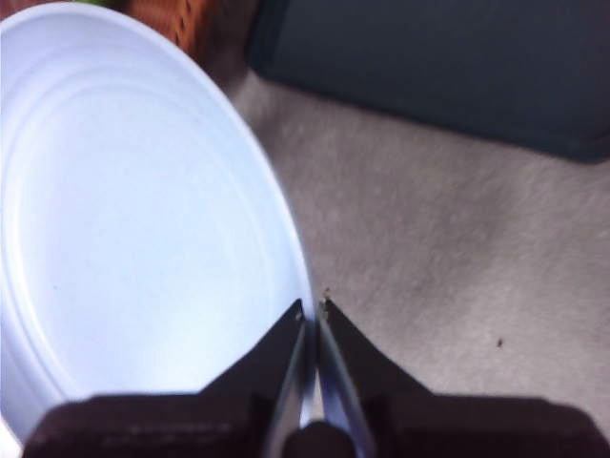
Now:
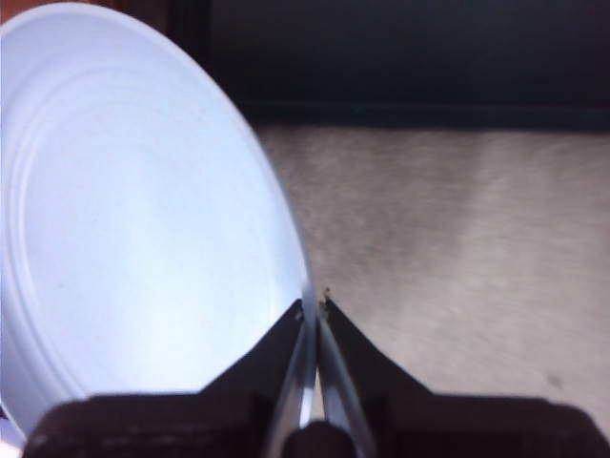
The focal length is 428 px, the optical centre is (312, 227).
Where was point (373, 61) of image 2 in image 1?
[415, 72]
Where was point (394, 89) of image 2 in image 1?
[426, 95]
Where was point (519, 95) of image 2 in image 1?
[519, 121]
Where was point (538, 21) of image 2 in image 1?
[543, 72]
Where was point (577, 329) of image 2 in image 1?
[526, 304]
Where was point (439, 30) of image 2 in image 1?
[470, 61]
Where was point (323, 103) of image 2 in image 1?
[368, 94]
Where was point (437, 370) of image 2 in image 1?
[409, 321]
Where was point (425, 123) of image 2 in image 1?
[444, 126]
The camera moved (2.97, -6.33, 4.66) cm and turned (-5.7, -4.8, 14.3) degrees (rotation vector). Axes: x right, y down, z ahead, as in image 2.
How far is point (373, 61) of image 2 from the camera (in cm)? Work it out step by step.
Match in image 1: (415, 72)
Lens distortion: small
Corrected for the turn = (415, 72) rotated by (5.7, 4.8, -14.3) degrees = (409, -9)
Shift in y = -9 - 61 = -70 px
Pixels from centre = -9 - 227 = -236 px
Depth = (focal length * move down - pixels from centre * move ahead) / shift = (428 * (-6.33) - (-236) * 4.66) / (-70) = (-2709.24 - (-1099.76)) / (-70) = -1609.48 / (-70) = 23.0 cm
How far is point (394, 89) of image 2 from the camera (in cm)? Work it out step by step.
Match in image 1: (426, 95)
Lens distortion: small
Corrected for the turn = (426, 95) rotated by (5.7, 4.8, -14.3) degrees = (426, 13)
Shift in y = 13 - 89 = -76 px
Pixels from centre = 13 - 227 = -214 px
Depth = (focal length * move down - pixels from centre * move ahead) / shift = (428 * (-6.33) - (-214) * 4.66) / (-76) = (-2709.24 - (-997.24)) / (-76) = -1712 / (-76) = 22.5 cm
